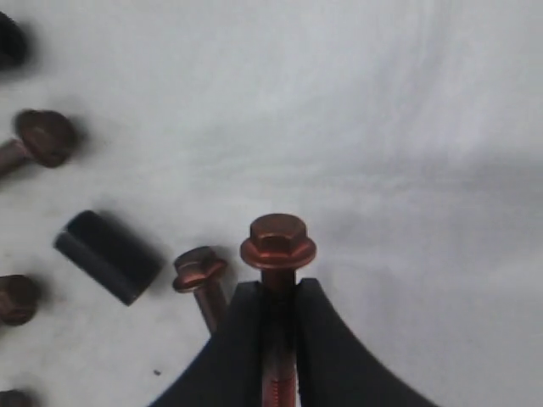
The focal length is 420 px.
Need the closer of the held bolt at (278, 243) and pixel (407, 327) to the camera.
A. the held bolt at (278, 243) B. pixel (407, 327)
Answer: A
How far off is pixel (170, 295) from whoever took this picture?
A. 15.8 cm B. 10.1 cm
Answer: A
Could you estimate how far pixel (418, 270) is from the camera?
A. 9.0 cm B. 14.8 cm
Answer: B
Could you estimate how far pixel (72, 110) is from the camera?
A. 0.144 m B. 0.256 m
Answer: A
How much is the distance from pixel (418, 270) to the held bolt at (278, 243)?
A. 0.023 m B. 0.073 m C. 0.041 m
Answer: B
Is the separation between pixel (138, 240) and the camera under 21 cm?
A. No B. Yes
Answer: B
